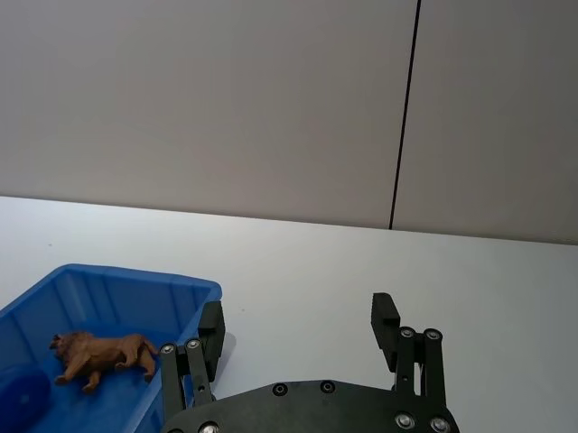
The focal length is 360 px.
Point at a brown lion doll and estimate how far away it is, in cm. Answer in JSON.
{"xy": [87, 355], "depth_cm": 31.5}
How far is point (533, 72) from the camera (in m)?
0.432
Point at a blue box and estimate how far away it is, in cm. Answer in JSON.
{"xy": [105, 301], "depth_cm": 36.5}
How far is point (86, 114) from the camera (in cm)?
57.3
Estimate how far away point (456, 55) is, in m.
0.441
